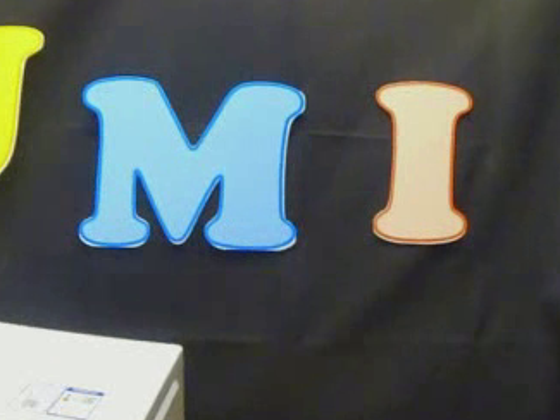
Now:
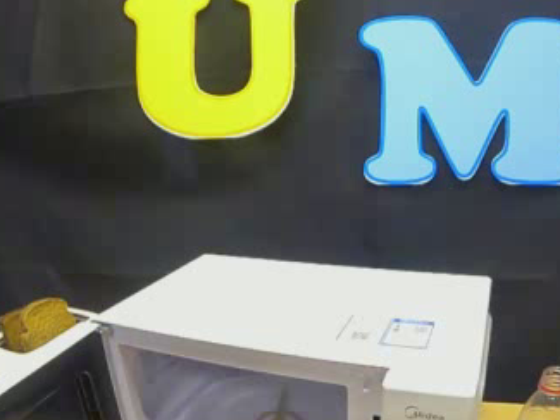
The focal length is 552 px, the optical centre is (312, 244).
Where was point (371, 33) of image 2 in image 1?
[94, 93]
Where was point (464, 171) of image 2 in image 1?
[177, 235]
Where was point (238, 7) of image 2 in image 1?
out of view
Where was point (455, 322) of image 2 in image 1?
[121, 394]
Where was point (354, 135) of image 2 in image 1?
[72, 195]
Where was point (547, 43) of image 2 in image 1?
[268, 109]
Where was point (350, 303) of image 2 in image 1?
[30, 372]
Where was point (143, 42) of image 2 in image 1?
out of view
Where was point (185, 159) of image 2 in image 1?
out of view
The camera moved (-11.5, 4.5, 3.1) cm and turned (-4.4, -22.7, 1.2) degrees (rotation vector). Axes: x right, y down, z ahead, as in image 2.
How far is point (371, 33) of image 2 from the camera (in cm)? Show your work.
Match in image 1: (94, 93)
Lens distortion: too large to triangulate
Estimated depth: about 81.0 cm
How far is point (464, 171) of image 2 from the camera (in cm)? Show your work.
Match in image 1: (177, 235)
Lens distortion: too large to triangulate
Estimated depth: about 82.6 cm
